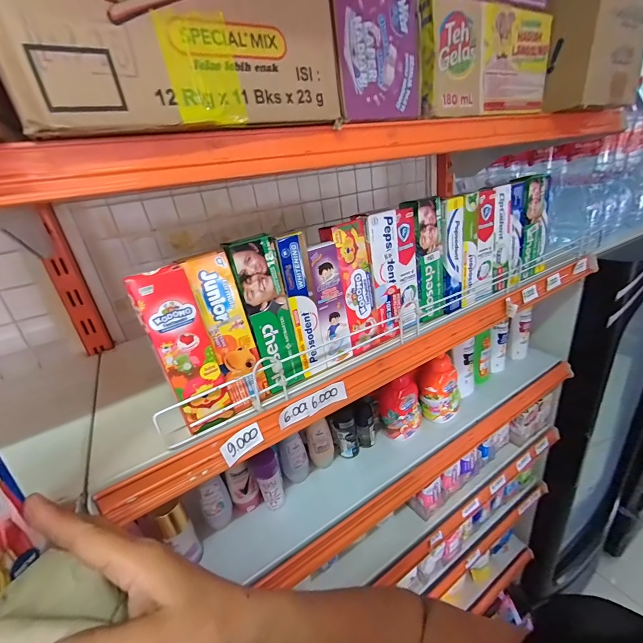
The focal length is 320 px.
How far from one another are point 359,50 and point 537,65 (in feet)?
0.979

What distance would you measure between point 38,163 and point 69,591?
0.826 feet

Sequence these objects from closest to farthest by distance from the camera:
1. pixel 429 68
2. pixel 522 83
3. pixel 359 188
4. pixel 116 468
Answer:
pixel 116 468 < pixel 429 68 < pixel 522 83 < pixel 359 188

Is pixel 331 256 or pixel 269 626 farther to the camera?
pixel 331 256

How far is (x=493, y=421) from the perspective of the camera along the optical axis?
645mm

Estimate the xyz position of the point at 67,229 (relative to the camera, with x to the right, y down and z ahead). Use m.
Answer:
(-0.395, -0.143, 0.494)

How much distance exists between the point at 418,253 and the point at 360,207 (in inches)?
15.67

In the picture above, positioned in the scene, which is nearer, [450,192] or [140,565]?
[140,565]

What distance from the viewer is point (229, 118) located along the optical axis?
0.756 ft

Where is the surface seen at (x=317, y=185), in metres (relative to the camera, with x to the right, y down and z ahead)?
(-0.009, -0.301, 0.706)

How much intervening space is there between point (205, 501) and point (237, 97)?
48.5cm

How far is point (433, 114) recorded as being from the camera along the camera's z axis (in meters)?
0.350

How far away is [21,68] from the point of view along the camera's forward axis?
0.562ft

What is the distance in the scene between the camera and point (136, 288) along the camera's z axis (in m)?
0.253

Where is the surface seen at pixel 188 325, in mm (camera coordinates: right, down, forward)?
(-118, 4, 283)

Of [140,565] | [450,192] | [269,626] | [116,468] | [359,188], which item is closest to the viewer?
[140,565]

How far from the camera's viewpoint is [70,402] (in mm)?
553

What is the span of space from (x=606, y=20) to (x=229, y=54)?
1.517 feet

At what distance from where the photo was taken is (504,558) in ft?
3.515

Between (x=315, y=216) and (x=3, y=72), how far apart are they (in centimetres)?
59.1

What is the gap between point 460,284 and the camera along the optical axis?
1.563ft

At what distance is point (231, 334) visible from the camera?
0.315 meters

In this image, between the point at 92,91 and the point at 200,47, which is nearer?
the point at 92,91
